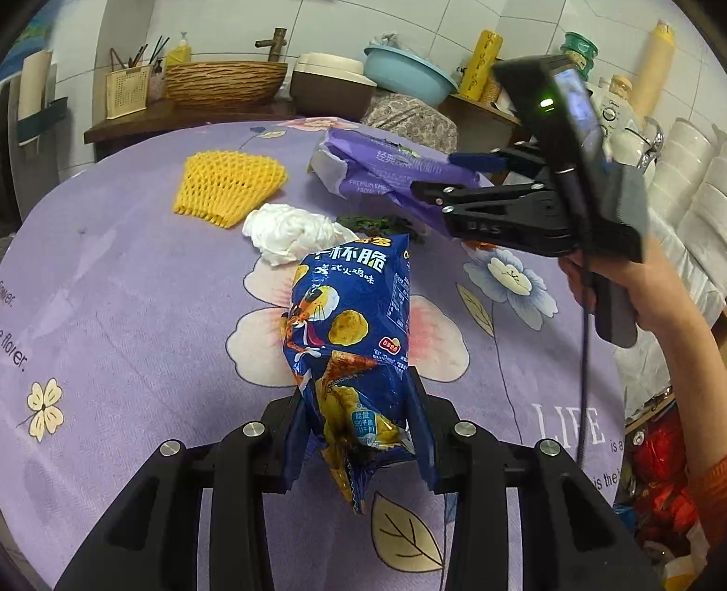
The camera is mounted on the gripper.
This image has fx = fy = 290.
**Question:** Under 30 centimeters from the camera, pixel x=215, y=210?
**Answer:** Yes.

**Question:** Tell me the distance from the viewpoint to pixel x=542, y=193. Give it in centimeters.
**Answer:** Roughly 13.0 centimeters from the viewpoint.

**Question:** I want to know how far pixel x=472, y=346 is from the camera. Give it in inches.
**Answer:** About 8.0 inches from the camera.

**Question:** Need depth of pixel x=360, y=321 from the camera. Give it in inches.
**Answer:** Depth: 4.7 inches.

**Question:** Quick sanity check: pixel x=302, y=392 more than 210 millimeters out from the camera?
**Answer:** No.

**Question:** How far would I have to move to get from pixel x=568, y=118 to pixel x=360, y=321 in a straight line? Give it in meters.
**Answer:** That's roughly 0.132 meters.

